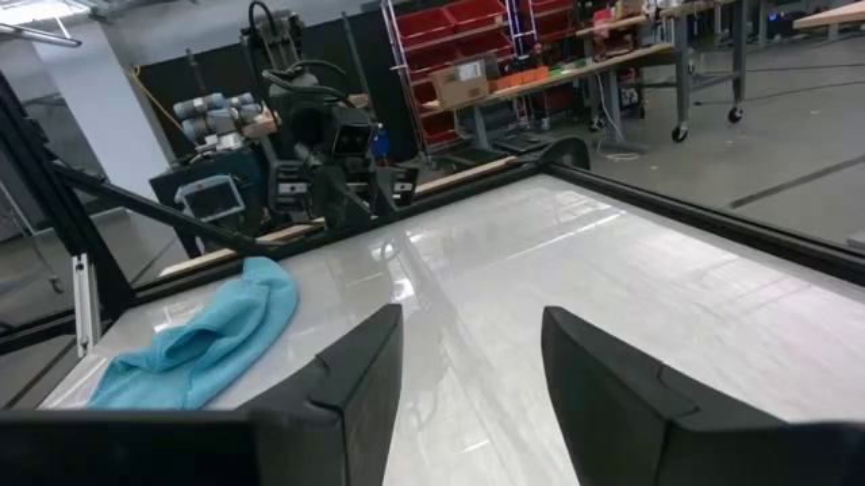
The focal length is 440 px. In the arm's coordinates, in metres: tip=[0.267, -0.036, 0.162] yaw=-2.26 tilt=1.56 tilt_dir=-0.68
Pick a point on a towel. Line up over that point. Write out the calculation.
Towel: at (219, 340)
Going straight down, the gripper lands: below the picture
Error right in the picture ≈ -0.285 m
Error up in the picture ≈ 0.289 m
Picture right, in the arm's axes = (cos(yaw), sin(yaw)) = (cos(-2.26), sin(-2.26)) = (-0.636, -0.772)
Picture up, in the arm's axes = (-sin(yaw), cos(yaw)) = (0.772, -0.636)
Move = error right × picture right + error up × picture up = -0.285 × (-0.636, -0.772) + 0.289 × (0.772, -0.636) = (0.404, 0.036) m
Goal = tip + move = (0.267, -0.036) + (0.404, 0.036) = (0.671, 0.000) m
Length of the move = √(0.404² + 0.036²) = 0.406 m
Lined up to begin with (within 0.02 m)? 0.406 ≥ 0.02, so no
